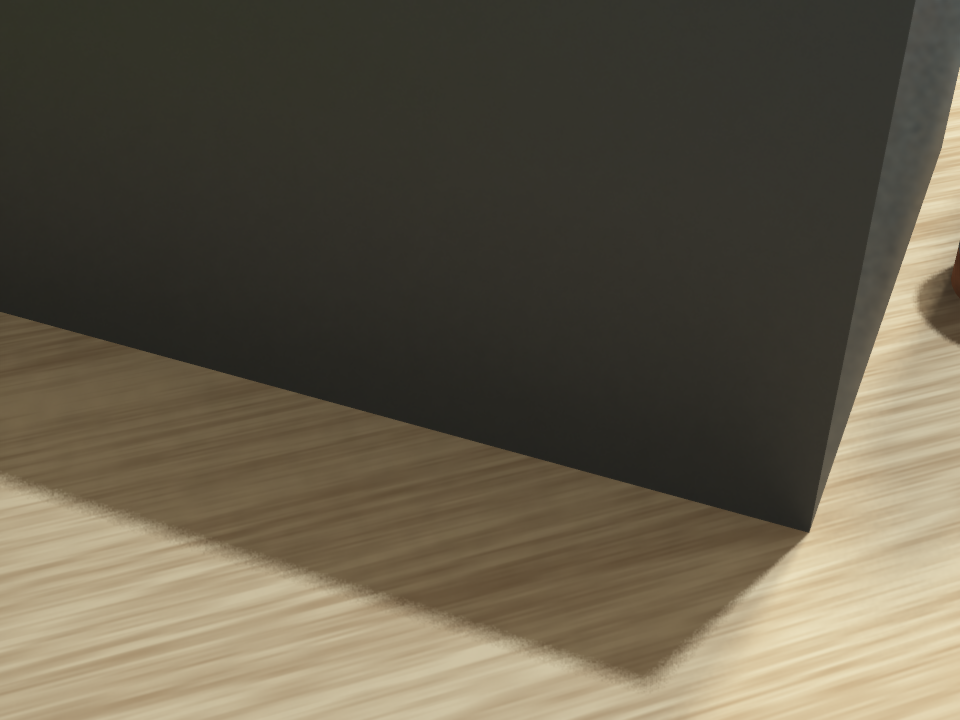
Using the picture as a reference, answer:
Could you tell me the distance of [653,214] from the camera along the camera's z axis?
1.317 feet

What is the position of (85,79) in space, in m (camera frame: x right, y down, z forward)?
(-0.128, -0.091, 0.458)

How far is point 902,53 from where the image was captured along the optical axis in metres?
0.350

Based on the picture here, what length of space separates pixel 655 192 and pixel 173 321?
0.192 m

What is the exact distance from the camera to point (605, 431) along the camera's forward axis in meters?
0.449

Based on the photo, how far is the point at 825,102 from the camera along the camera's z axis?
36.4 cm

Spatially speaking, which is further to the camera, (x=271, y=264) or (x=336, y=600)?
(x=271, y=264)

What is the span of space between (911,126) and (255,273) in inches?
8.52

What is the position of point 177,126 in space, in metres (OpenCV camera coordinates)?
(-0.097, -0.075, 0.453)

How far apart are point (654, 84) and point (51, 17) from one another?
0.200 m

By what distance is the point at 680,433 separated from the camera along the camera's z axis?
43.8 centimetres

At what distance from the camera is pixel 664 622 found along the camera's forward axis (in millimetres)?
405

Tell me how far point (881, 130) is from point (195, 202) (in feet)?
0.734

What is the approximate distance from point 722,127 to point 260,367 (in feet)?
0.639

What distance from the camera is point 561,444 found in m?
0.459

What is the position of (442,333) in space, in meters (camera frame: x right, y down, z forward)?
(-0.012, -0.009, 0.455)

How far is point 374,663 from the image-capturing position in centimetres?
39.0

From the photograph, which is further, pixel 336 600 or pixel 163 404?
pixel 163 404

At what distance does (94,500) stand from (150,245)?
0.307ft

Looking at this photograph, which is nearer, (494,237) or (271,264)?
(494,237)

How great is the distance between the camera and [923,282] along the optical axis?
1.855 feet
